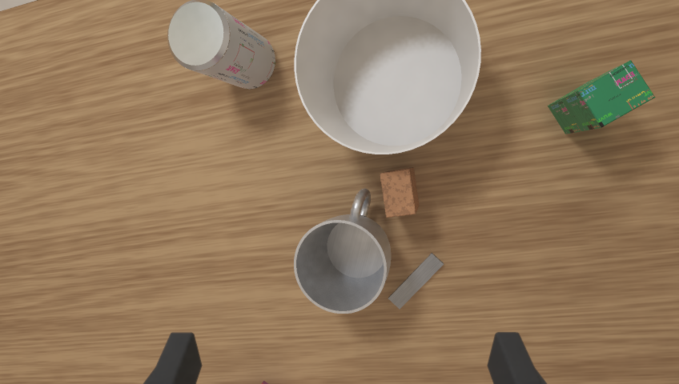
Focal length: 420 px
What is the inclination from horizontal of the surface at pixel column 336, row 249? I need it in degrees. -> About 0 deg
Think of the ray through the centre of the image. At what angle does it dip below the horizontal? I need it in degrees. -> About 76 deg
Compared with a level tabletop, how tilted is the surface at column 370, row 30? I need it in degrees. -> About 1 deg
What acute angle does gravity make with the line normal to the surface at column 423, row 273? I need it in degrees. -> About 0 deg
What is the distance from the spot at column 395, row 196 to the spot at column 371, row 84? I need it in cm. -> About 14.6 centimeters
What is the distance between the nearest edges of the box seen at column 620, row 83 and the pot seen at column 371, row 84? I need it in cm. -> About 8.0 centimeters
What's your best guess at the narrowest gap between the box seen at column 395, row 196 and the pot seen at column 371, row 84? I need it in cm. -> About 1.8 centimeters
